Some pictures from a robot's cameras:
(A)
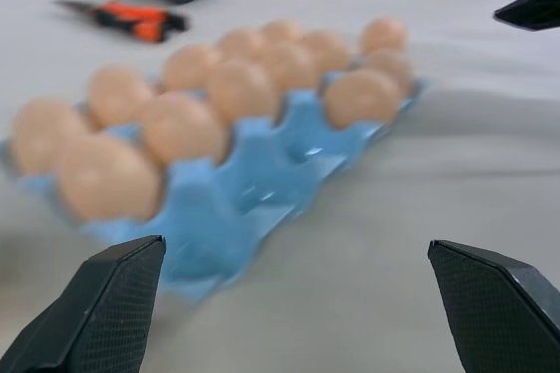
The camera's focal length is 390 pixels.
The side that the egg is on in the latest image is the left.
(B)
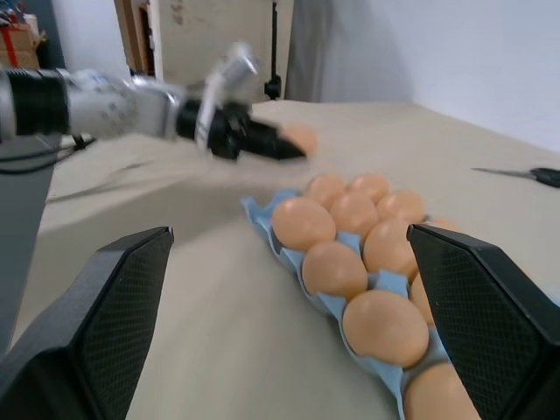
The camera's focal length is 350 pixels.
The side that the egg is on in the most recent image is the right.
